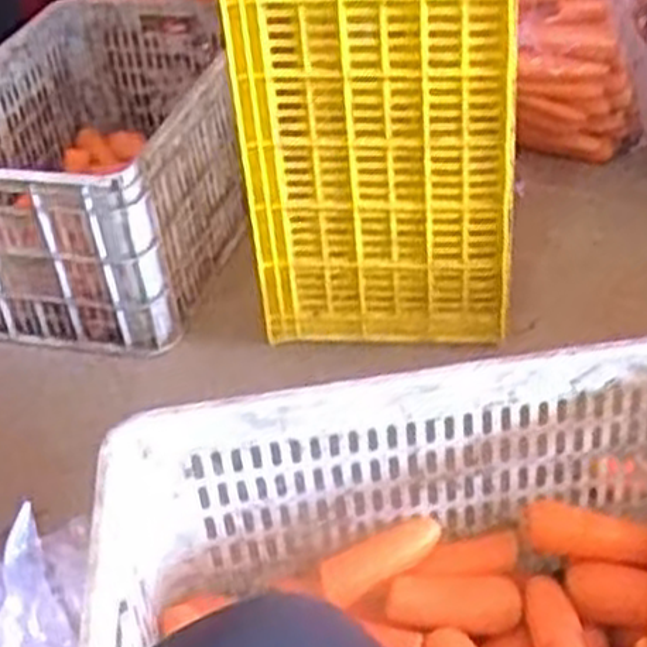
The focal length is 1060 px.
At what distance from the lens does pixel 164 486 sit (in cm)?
89.9

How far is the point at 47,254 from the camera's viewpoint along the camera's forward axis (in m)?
1.307

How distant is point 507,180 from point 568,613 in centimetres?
47.2

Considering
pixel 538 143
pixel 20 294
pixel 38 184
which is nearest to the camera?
pixel 38 184

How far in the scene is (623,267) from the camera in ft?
4.741

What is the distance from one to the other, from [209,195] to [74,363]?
11.52 inches

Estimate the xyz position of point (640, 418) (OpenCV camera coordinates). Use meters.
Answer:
(0.274, 0.082, 0.911)

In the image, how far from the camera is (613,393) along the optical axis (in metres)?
0.892

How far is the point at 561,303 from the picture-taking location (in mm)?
1436

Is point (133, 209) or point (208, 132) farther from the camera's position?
point (208, 132)

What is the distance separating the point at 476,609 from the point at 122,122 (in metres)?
1.146

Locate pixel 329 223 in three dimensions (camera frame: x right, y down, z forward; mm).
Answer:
(7, -115, 1217)

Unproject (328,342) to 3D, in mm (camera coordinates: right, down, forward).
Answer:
(6, 23, 1309)

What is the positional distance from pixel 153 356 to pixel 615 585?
25.84 inches

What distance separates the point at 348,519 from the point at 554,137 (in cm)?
79.6

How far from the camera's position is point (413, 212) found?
119.3 cm

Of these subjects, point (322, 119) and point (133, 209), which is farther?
point (133, 209)

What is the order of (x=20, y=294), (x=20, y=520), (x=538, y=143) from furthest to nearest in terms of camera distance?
(x=538, y=143), (x=20, y=294), (x=20, y=520)

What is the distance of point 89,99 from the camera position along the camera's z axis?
175.4 cm

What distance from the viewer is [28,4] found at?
173.3 centimetres

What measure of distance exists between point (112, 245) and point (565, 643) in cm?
70.0

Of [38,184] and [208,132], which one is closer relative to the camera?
[38,184]

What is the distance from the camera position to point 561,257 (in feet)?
5.051
